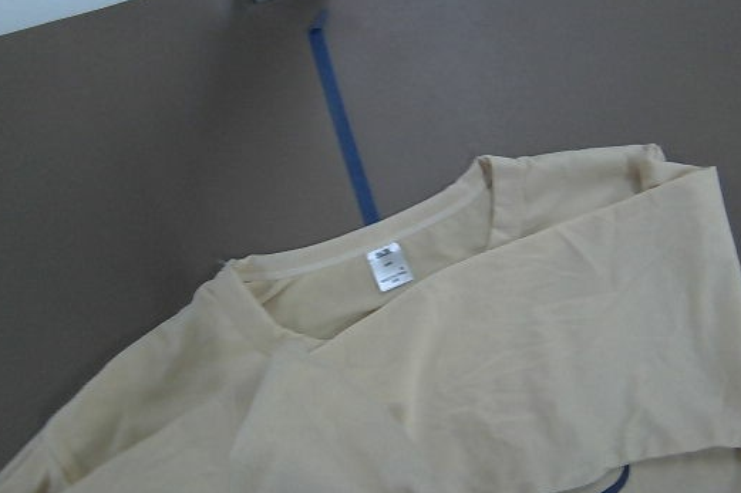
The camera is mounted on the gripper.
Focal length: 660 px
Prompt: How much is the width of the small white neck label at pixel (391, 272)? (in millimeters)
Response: ~21 mm

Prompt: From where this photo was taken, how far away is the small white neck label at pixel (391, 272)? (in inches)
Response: ~15.7 in

